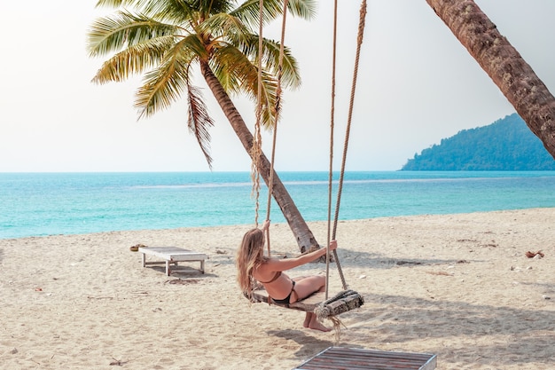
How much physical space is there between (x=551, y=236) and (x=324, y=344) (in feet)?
35.0

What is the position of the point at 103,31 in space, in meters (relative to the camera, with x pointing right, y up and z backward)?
(-3.17, 2.79, -11.05)

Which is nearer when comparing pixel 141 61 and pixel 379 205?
pixel 141 61

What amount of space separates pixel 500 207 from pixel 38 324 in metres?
37.0

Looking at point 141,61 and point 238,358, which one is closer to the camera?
point 238,358

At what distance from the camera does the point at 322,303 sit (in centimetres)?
459

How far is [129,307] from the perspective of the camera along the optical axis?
6.76 m

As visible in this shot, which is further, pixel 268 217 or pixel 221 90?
pixel 221 90

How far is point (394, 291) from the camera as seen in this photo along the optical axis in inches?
297

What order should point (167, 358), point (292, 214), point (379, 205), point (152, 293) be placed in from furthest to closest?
point (379, 205), point (292, 214), point (152, 293), point (167, 358)

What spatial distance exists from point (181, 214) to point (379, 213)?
12169 millimetres

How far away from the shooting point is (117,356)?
190 inches

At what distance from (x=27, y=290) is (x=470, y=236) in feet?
33.8

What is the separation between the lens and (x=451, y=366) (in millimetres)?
4492

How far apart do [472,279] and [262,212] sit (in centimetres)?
3458

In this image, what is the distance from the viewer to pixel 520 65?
4230 millimetres

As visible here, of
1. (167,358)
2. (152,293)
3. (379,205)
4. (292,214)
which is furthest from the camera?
(379,205)

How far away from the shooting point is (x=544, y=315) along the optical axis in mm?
6117

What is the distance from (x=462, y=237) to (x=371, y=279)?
21.5ft

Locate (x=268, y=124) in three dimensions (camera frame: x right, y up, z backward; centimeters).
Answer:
(-18, 117, -1179)

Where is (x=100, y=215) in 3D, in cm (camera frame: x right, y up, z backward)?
(-1050, -179, -3606)

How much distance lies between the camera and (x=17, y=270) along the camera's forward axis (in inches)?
382

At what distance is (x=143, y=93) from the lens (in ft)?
35.8
